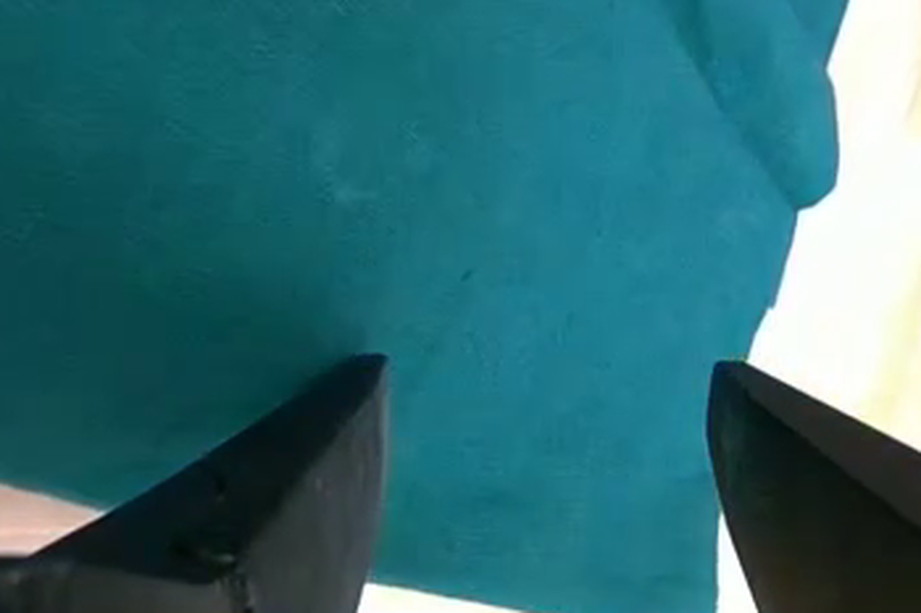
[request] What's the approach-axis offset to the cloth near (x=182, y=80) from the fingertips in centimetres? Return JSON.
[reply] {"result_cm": 0.9}
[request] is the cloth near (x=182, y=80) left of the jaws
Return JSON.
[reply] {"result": true}
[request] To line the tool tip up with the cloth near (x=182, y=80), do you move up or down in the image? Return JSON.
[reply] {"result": "up"}
